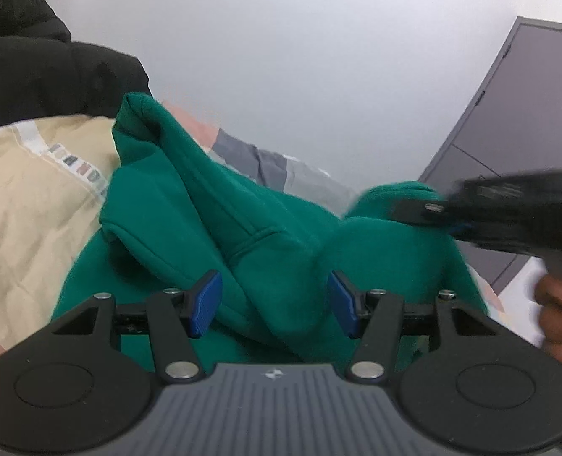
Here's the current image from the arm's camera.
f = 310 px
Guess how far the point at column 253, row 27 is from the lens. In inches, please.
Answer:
45.6 in
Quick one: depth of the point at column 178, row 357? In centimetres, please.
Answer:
6.5 cm
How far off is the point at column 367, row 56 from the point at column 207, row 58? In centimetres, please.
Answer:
76.5 cm
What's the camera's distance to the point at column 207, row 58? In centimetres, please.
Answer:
120.3 cm
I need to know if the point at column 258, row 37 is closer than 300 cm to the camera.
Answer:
Yes
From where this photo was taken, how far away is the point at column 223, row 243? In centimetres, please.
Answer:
25.4 cm
